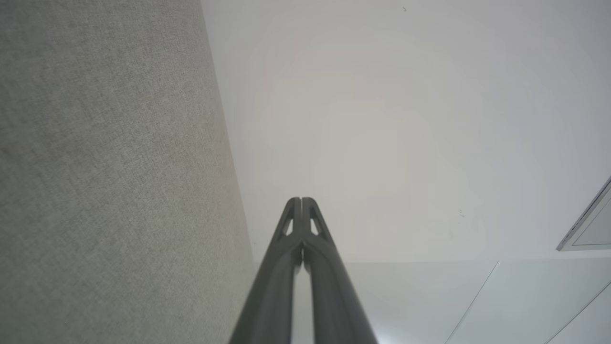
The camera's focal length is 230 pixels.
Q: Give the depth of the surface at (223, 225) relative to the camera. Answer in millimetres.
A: Close to 342 mm.
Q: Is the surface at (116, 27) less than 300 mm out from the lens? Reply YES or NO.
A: YES
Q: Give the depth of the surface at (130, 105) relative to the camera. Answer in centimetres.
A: It's 16.9 cm away.
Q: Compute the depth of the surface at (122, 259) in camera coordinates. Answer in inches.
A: I'd say 6.2 in.
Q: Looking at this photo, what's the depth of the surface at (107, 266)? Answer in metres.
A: About 0.144 m from the camera.
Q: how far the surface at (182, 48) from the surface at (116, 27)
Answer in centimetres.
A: Somewhere around 9.3 cm.
